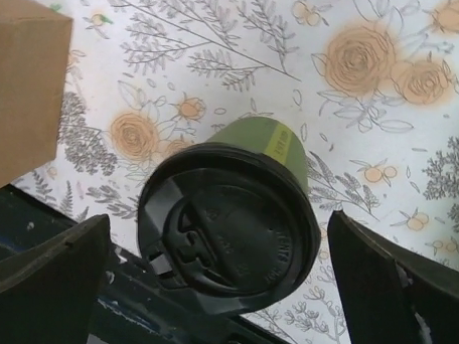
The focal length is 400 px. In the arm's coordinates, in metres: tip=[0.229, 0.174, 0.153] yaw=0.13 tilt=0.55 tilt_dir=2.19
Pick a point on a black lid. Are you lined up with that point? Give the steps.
Black lid: pixel (227, 230)
Where the gripper would land: (235, 195)
Offset right in the picture ≈ -0.003 m
Offset up in the picture ≈ -0.019 m
Picture right, in the arm's axes = (cos(yaw), sin(yaw)) = (cos(0.13), sin(0.13)) = (0.992, 0.130)
Picture up, in the arm's axes = (-sin(yaw), cos(yaw)) = (-0.130, 0.992)
Move = offset right × picture right + offset up × picture up = -0.003 × (0.992, 0.130) + (-0.019) × (-0.130, 0.992) = (-0.001, -0.019) m
New position = tip + move = (0.229, 0.174) + (-0.001, -0.019) = (0.228, 0.155) m
Distance to move = √((-0.001)² + (-0.019)²) = 0.019 m
Lined up (within 0.02 m)? 0.019 < 0.02, so yes
